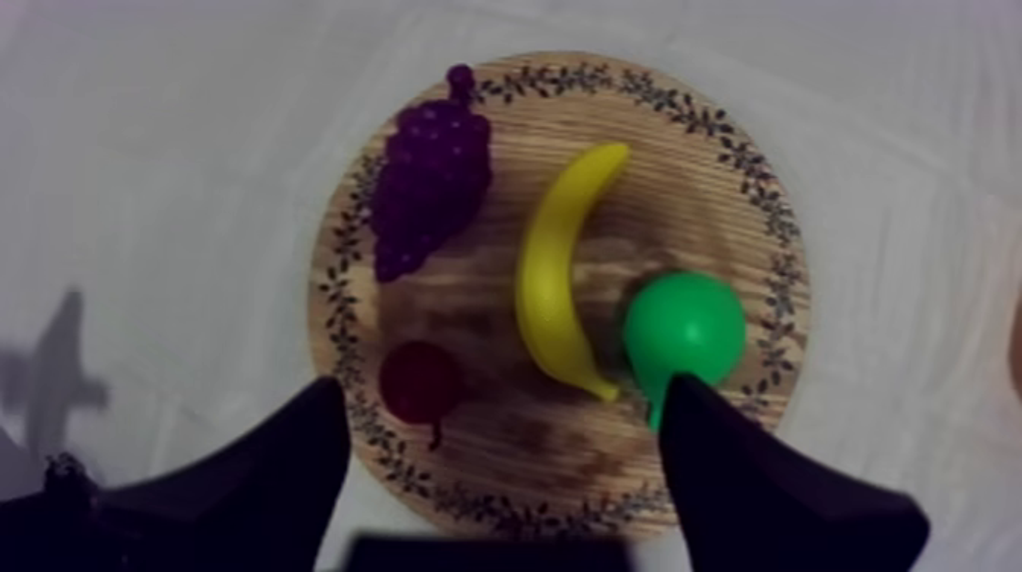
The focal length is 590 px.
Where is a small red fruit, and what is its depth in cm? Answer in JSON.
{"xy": [423, 381], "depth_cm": 31.8}
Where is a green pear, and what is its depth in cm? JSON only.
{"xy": [686, 327], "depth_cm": 28.8}
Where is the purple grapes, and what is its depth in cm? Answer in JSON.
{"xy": [431, 174], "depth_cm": 31.0}
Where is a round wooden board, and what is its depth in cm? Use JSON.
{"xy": [342, 274], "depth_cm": 35.7}
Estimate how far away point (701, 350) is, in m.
0.289
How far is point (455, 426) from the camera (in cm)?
34.7
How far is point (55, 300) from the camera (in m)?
0.384
